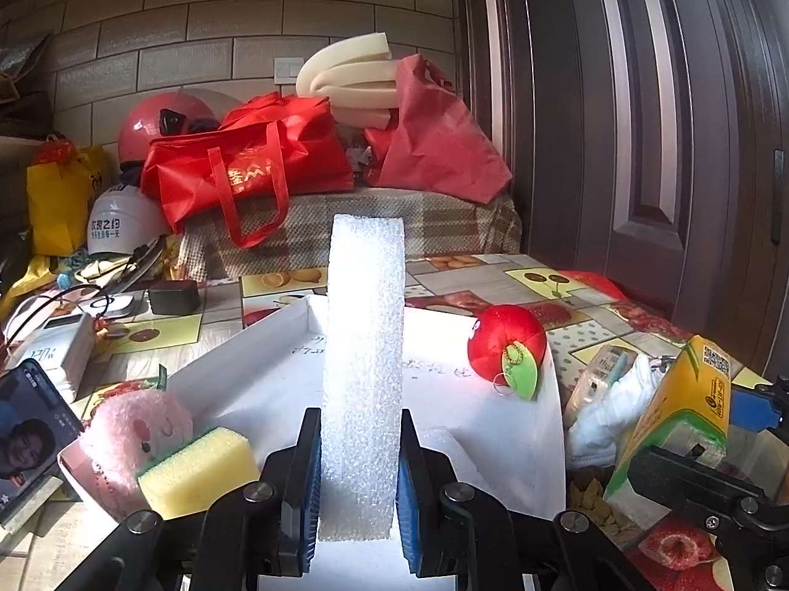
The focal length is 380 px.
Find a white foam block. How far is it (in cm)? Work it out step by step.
Location: (364, 335)
Endpoints: (323, 376), (401, 379)
Apparent span = √((401 − 323)² + (379 − 376)²) = 78 px
True span ≈ 2.1 cm
Depth = focal length × true span / apparent span = 380 × 2.1 / 78 = 10.2 cm
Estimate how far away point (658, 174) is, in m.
0.57
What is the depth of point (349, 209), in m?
0.72
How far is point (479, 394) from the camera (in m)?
0.30
